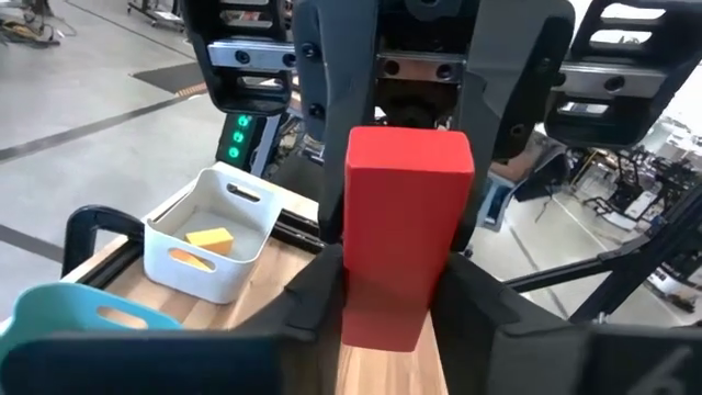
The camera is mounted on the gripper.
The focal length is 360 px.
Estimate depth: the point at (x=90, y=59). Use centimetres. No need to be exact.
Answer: Roughly 299cm
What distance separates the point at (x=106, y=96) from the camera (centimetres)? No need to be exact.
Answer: Roughly 258cm
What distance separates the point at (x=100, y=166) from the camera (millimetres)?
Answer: Roughly 1889mm
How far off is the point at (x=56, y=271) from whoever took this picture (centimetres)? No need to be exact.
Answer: Roughly 129cm
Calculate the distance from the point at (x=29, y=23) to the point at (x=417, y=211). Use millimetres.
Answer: Roughly 4144mm
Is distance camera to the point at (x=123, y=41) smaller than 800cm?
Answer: Yep
